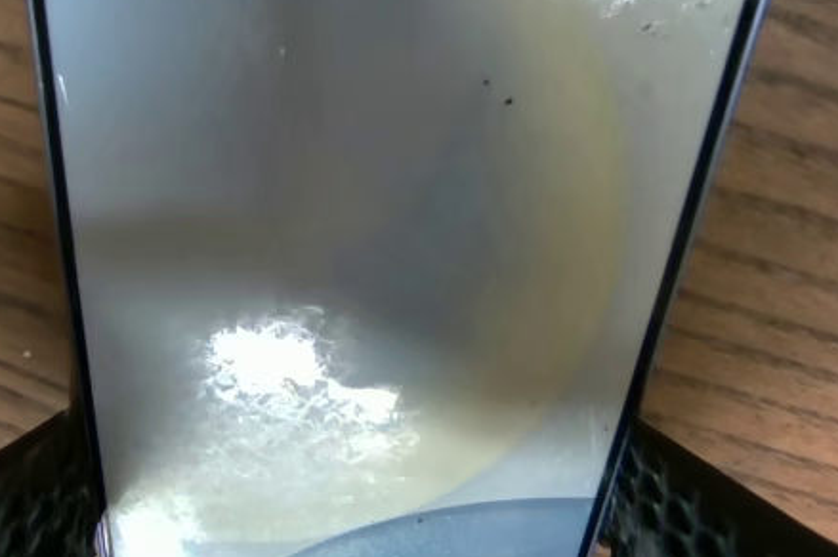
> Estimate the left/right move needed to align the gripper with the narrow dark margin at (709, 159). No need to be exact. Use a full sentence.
Seen from the wrist camera, the narrow dark margin at (709, 159) is offset from the fingertips by 44 millimeters to the right.
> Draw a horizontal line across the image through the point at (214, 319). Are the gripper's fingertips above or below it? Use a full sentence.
The gripper's fingertips appear below the point at (214, 319) in the image.
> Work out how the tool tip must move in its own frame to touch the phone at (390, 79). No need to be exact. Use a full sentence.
The gripper-frame move from the fingertips to the phone at (390, 79) is 4 millimeters to the right, 57 millimeters up and 2 millimeters back.
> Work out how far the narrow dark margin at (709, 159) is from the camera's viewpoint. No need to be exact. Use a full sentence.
The image puts the narrow dark margin at (709, 159) at a depth of 76 millimeters.
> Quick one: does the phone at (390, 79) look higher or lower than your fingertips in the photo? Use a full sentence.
In the photo, the phone at (390, 79) appears higher than the fingertips.
